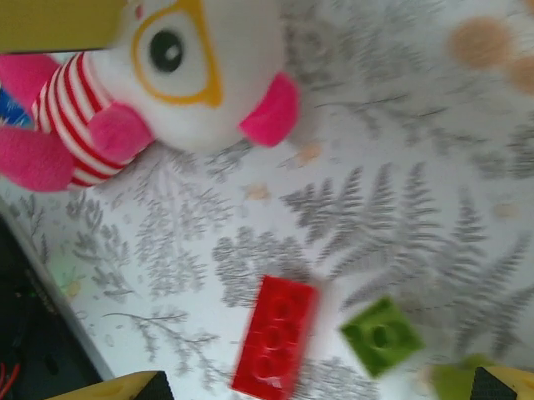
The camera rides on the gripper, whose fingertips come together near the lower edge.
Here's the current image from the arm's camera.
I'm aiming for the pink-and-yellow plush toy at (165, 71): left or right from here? Left
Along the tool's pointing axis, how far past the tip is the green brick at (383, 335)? 8.8 centimetres
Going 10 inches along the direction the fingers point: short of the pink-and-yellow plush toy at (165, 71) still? No
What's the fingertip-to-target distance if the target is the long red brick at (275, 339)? 12.0 centimetres
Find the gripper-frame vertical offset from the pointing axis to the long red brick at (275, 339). Down: 6.6 centimetres
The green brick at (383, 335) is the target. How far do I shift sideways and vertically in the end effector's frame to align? Right: 3.3 centimetres and down: 5.6 centimetres
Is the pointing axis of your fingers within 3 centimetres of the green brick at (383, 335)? No
